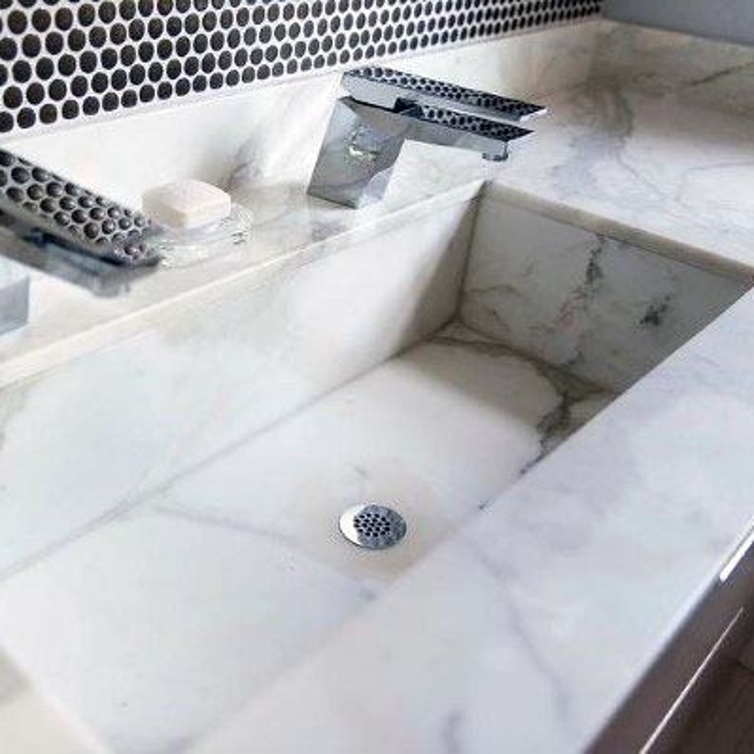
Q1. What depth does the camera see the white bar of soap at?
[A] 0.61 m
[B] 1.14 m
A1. B

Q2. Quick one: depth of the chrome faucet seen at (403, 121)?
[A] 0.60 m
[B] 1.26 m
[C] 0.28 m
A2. B

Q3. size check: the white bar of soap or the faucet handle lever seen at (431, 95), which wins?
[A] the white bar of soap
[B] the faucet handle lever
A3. B

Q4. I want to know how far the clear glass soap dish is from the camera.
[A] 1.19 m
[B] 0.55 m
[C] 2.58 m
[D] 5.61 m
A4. A

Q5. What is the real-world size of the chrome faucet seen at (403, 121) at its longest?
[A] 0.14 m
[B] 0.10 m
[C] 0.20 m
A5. C

